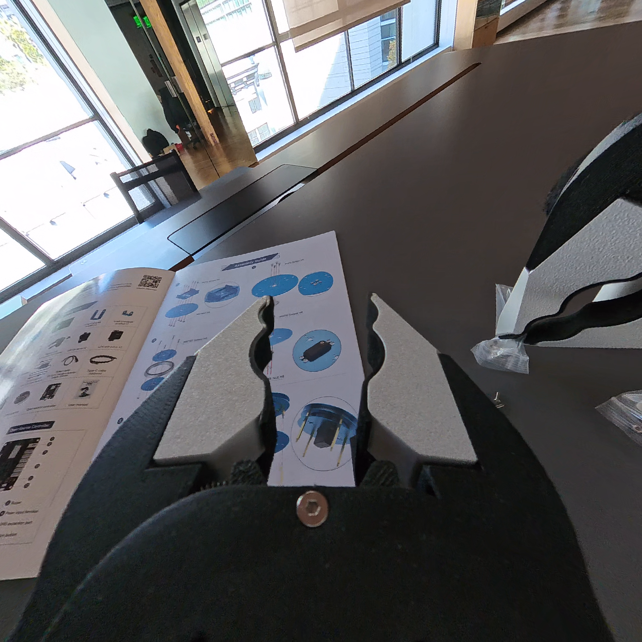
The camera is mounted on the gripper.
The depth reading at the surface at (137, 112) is two thousand eighty-seven millimetres.
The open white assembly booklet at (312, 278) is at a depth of two hundred seventy-six millimetres.
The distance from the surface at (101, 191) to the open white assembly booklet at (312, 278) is three thousand four hundred thirty-one millimetres.
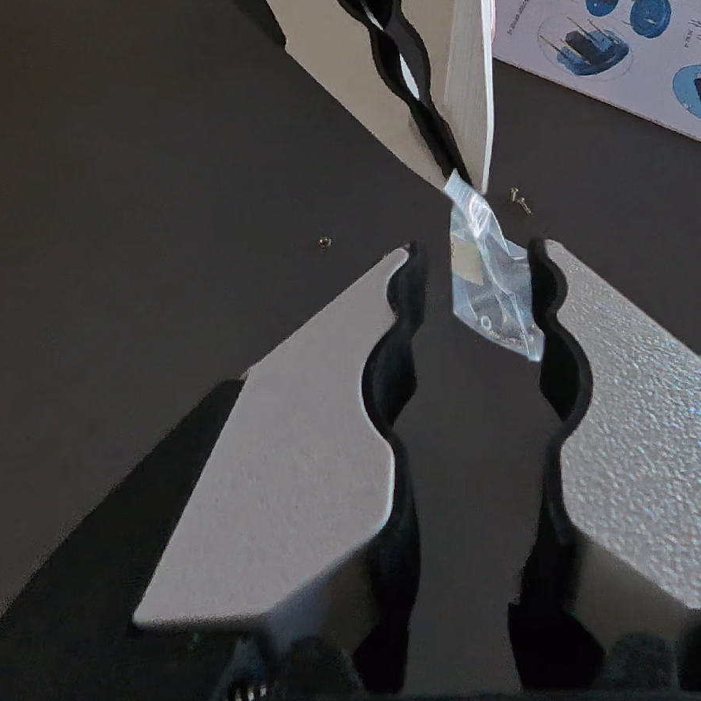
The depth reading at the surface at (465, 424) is one hundred ninety-five millimetres.
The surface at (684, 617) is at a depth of sixty millimetres.
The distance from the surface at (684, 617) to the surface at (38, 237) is two hundred eighteen millimetres.
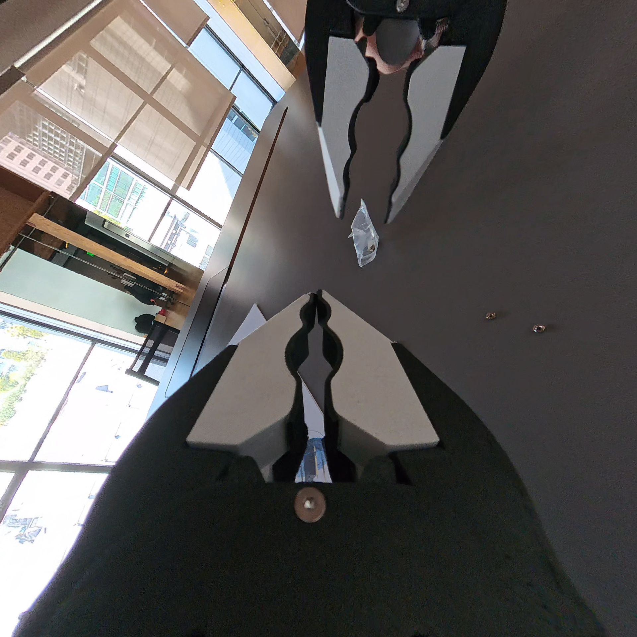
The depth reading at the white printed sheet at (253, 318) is three hundred fifty-six millimetres.
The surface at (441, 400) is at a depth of seventy-five millimetres.
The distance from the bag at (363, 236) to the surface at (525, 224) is one hundred fifteen millimetres.
